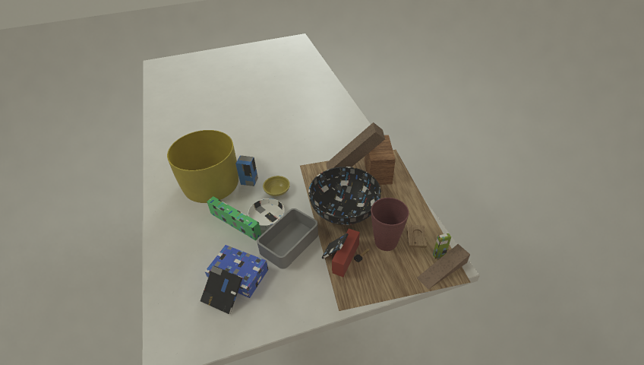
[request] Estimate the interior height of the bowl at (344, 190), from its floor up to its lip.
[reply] 76 millimeters
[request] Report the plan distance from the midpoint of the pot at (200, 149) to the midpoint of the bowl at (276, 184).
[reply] 219 millimeters
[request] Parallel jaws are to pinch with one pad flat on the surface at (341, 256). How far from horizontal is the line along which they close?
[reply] 90°
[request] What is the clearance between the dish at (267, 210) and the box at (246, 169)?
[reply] 89 millimeters
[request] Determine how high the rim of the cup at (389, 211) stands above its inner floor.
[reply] 122 millimeters
